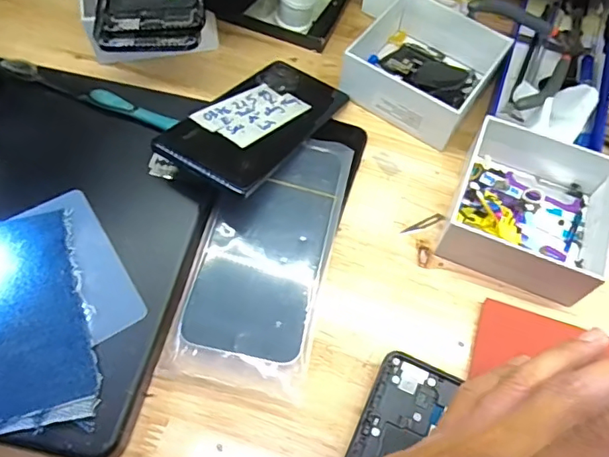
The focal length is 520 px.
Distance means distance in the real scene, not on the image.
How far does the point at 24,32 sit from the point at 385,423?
43.0 centimetres

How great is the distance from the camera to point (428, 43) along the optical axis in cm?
46.9

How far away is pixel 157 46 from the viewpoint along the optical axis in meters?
0.395

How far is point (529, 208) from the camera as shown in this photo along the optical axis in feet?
1.282

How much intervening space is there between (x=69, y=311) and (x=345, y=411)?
0.176 metres

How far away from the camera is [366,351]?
1.115 ft

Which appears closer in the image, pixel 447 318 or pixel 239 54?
pixel 447 318

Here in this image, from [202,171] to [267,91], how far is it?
109mm

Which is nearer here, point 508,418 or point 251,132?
point 508,418

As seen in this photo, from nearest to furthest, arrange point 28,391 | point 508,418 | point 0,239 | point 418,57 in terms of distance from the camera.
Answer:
point 508,418
point 28,391
point 0,239
point 418,57

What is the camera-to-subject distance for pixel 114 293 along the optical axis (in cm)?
32.5

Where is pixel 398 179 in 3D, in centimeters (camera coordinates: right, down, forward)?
(7.3, -3.8, 40.4)

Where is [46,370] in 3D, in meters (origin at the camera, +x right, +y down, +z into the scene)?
(-0.144, 0.080, 0.299)

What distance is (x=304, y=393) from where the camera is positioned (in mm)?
322

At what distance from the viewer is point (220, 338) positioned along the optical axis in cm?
32.5

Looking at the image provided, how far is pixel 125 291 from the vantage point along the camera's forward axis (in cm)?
32.6

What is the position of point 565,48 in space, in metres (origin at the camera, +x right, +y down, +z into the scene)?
(0.221, -0.153, 0.438)

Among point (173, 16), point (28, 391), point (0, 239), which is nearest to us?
point (28, 391)

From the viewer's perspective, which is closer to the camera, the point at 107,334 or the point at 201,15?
the point at 107,334

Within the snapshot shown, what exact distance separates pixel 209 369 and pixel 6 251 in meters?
0.145

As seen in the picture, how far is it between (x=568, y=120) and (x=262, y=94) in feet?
0.774

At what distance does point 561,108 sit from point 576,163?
0.152 ft

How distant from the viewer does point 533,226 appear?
383 millimetres
